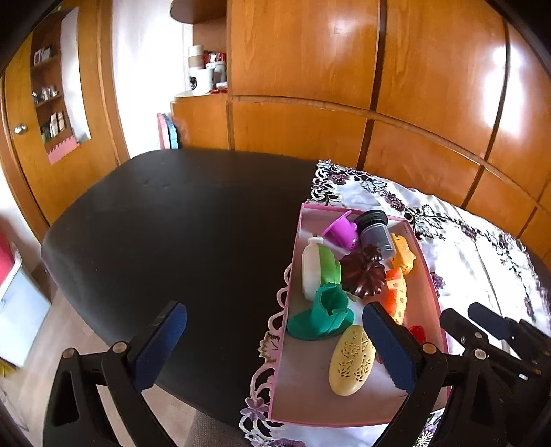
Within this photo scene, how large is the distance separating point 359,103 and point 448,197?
0.391 metres

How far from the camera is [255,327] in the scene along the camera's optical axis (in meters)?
0.219

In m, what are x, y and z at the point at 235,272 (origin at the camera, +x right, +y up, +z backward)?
(-0.051, -0.042, -0.272)

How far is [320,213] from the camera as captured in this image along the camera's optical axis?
33.6 cm

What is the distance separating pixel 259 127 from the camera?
53.6 cm

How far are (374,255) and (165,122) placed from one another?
880mm

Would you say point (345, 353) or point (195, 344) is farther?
point (195, 344)

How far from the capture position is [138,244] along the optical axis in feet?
1.011

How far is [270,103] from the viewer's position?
47.8cm

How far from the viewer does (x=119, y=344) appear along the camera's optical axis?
0.204 feet

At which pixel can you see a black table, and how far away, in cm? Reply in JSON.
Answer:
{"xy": [172, 223], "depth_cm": 34.5}

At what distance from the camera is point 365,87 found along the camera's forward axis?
1.232ft

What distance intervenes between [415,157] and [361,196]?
0.248m

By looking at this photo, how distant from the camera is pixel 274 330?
21.6 cm

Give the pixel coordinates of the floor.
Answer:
[37, 345]

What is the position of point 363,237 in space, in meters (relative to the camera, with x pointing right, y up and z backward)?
(0.126, 0.005, -0.278)

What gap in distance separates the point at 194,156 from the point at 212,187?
0.736 feet

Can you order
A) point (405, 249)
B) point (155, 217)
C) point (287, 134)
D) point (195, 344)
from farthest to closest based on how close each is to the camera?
point (287, 134)
point (155, 217)
point (405, 249)
point (195, 344)

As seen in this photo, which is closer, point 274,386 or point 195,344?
point 274,386
